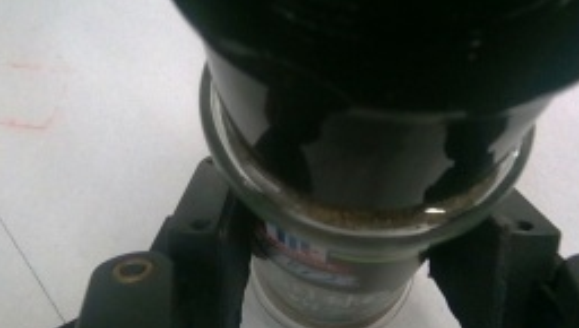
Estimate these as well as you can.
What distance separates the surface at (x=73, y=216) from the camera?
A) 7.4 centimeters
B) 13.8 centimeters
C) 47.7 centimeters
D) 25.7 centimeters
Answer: B
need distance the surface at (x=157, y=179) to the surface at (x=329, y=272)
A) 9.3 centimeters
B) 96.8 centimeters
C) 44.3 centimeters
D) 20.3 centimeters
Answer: A
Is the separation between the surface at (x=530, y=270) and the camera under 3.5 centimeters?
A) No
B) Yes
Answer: A
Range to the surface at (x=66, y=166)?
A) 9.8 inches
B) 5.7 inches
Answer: B
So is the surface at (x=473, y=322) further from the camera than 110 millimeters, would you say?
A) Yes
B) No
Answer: B
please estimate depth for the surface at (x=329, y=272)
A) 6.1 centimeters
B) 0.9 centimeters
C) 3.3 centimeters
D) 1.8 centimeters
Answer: A
